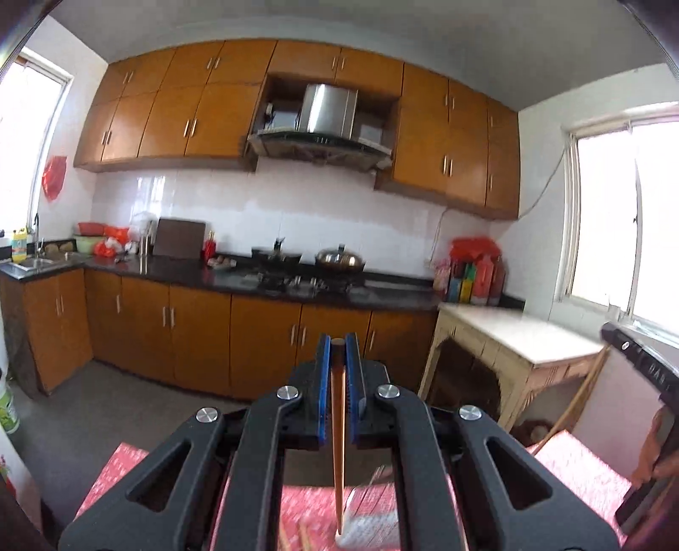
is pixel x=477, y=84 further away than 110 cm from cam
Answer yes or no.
yes
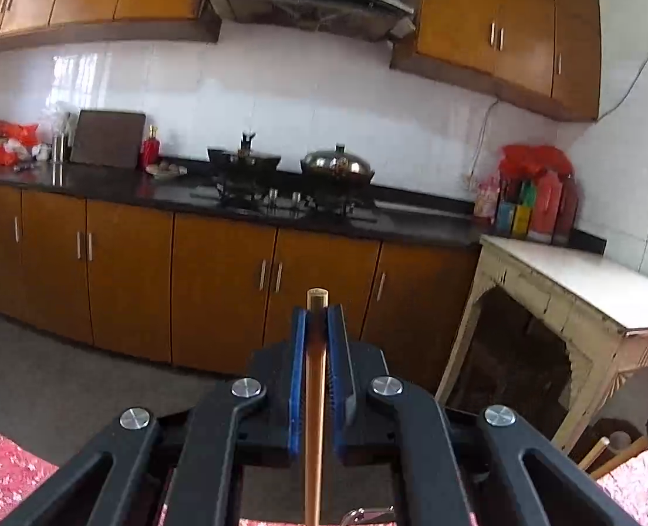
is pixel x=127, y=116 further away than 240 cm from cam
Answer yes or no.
no
